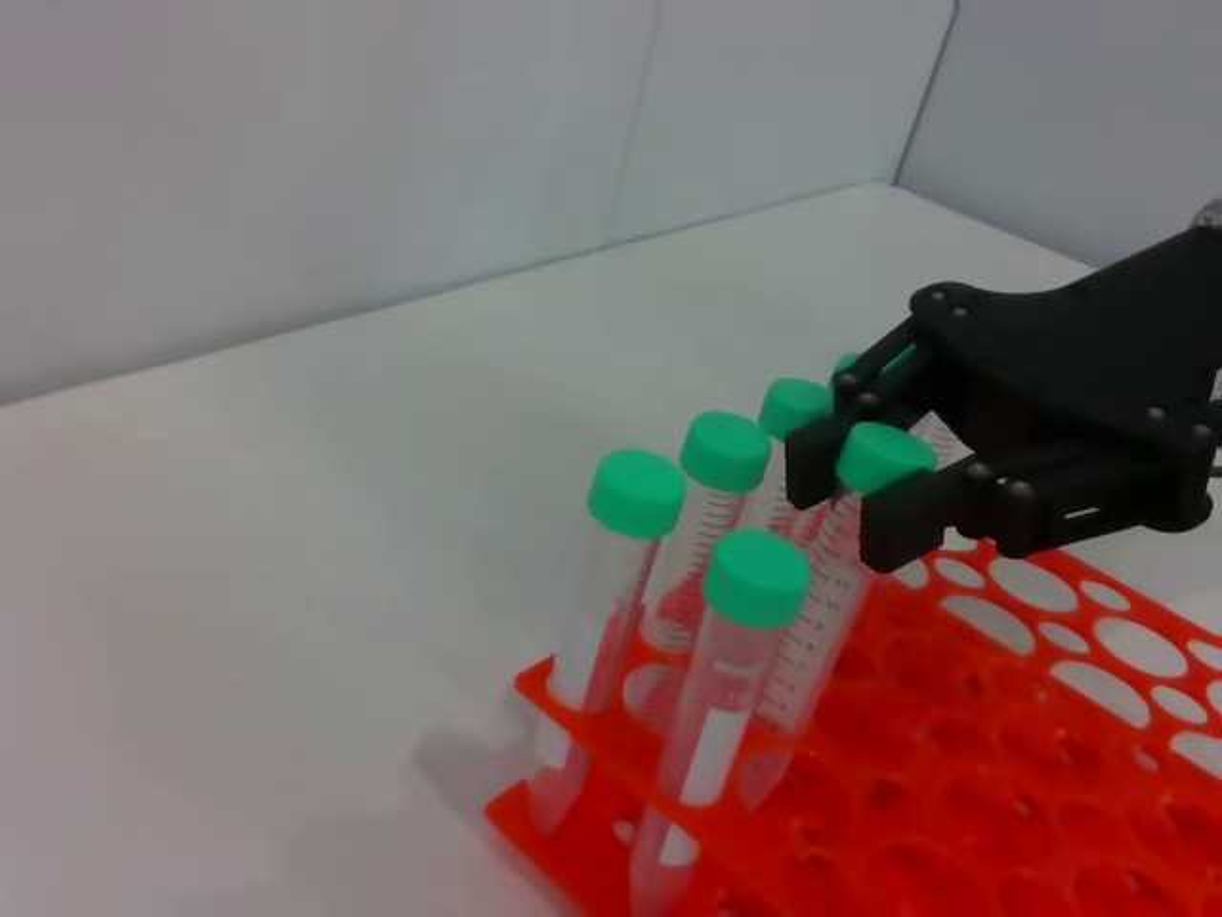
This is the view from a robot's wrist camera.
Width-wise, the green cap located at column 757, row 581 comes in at 1.9 cm.
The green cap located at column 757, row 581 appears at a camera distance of 22.7 cm.
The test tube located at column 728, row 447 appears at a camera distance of 27.6 cm.
